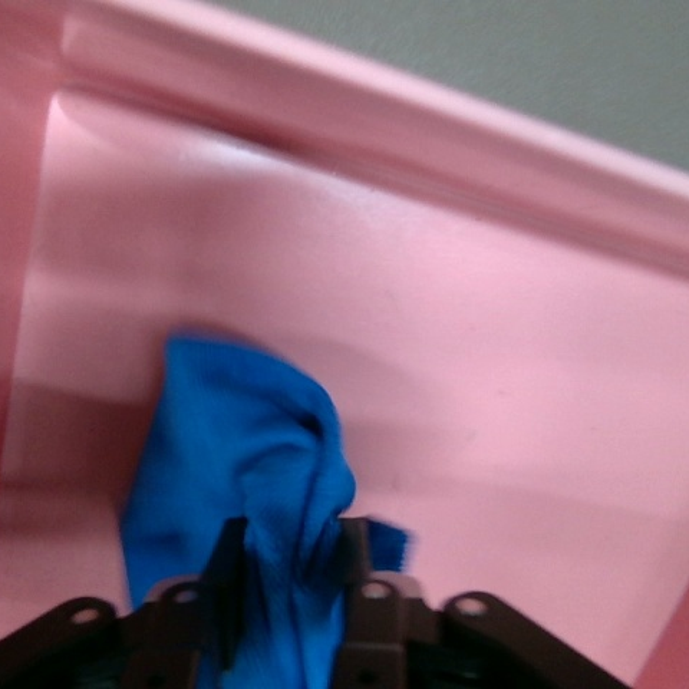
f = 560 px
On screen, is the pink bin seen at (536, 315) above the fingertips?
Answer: Yes.
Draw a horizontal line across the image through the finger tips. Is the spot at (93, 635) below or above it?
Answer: The spot at (93, 635) appears below the finger tips in the image.
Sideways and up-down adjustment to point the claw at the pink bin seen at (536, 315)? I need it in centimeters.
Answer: 8.3 centimeters to the right and 6.7 centimeters up to line up with the pink bin seen at (536, 315).
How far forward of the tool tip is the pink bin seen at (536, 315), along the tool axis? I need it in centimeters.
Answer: 3.7 centimeters or so.
